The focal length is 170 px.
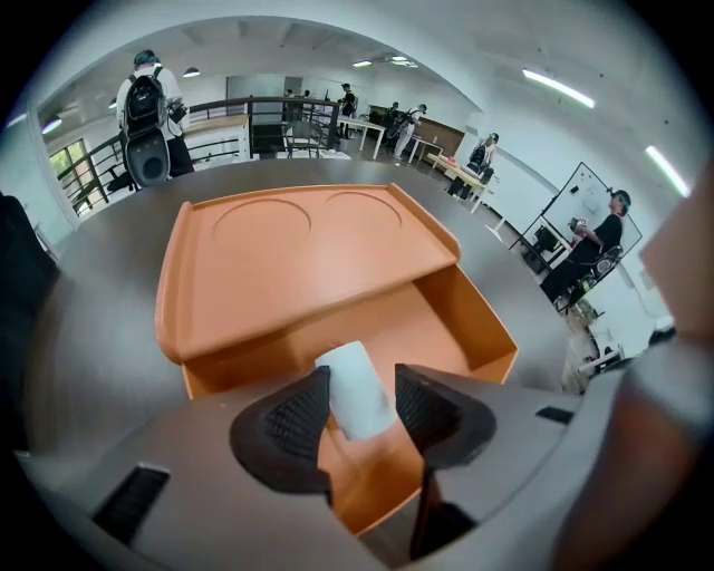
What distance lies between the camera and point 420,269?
0.480 feet

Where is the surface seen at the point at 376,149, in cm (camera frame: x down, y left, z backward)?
(-315.1, -38.6, -327.9)

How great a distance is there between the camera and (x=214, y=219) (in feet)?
0.398

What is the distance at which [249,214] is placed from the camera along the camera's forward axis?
0.134 meters

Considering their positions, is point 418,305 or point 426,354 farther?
point 418,305

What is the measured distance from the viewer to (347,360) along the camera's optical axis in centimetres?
9.8

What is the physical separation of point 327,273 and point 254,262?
0.054 meters

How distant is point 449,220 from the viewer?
401 millimetres

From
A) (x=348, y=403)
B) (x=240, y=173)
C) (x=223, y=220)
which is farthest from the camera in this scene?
(x=240, y=173)

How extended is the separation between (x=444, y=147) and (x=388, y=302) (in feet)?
19.473

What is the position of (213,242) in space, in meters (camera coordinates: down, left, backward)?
(-0.035, 0.118, -0.109)

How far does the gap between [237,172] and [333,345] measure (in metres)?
0.467

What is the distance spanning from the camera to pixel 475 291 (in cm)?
16.3

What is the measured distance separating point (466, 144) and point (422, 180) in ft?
17.279

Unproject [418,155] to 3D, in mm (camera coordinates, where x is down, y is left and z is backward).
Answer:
(-3824, -1728, -4074)

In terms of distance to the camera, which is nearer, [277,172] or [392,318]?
[392,318]

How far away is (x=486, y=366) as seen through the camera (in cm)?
15.5

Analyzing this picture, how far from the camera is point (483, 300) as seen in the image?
15.7 cm

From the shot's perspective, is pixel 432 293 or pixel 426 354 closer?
pixel 426 354

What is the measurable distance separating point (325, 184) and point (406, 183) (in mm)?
283

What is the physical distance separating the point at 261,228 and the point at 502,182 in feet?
17.444

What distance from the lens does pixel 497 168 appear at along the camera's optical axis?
9.802 ft

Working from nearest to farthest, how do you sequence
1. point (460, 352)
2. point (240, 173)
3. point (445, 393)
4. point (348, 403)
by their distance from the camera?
point (445, 393) → point (348, 403) → point (460, 352) → point (240, 173)
